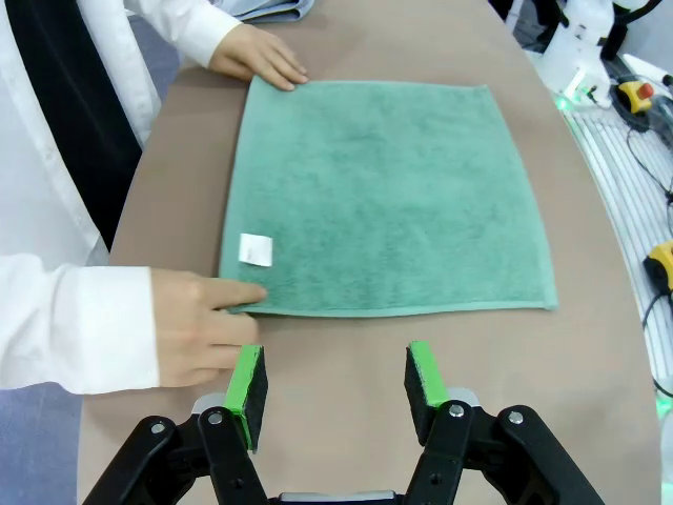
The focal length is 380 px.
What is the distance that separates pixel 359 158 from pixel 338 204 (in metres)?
0.071

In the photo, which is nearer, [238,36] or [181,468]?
[181,468]

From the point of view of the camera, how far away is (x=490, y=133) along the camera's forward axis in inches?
17.99

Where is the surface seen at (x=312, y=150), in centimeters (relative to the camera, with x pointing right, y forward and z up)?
(-2.6, 42.7, 12.5)

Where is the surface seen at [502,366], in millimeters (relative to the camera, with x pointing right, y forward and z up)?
(153, 318, -98)

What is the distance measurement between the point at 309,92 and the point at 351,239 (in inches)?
9.29

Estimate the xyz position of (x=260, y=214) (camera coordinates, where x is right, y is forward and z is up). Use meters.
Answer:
(-0.077, 0.385, 0.046)

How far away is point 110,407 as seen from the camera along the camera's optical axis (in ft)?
0.944

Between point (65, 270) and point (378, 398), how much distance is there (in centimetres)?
26.5

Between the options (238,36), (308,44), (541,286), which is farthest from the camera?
(308,44)

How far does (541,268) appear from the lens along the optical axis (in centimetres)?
36.6

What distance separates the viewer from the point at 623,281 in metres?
0.361

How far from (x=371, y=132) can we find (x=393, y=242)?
0.512 ft

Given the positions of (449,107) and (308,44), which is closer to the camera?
(449,107)

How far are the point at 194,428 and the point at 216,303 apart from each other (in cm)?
18.1

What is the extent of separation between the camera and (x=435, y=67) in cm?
52.2

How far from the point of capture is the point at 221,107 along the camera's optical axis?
46.4cm

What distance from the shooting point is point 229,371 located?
31.0 centimetres

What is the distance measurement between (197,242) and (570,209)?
0.433m

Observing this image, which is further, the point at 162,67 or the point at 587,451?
the point at 162,67

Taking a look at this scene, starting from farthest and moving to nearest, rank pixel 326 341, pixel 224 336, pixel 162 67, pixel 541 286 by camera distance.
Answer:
pixel 162 67
pixel 541 286
pixel 326 341
pixel 224 336

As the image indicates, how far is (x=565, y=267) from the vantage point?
0.368 meters

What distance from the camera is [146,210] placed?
38.6 cm
